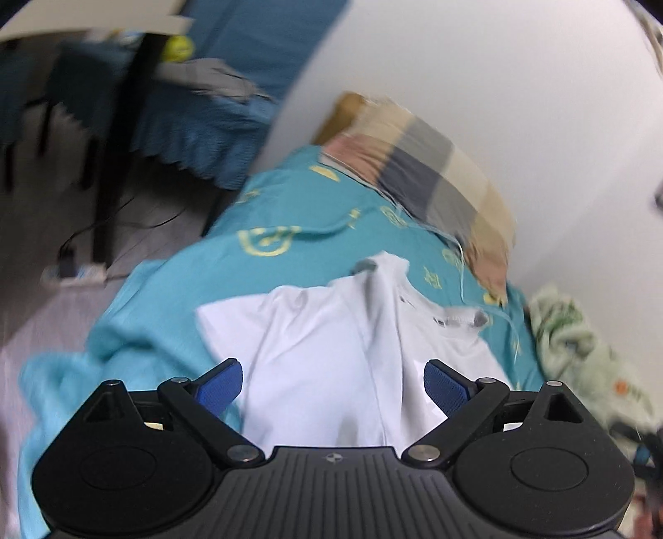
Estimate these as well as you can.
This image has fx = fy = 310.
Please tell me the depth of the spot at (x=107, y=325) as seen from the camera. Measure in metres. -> 0.190 metres
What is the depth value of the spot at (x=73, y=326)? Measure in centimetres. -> 47.6 centimetres
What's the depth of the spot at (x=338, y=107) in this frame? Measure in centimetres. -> 86.0 centimetres
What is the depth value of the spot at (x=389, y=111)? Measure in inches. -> 31.8 inches
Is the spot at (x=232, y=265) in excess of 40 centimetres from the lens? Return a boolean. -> false
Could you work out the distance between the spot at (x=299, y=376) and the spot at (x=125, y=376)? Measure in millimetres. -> 133 millimetres
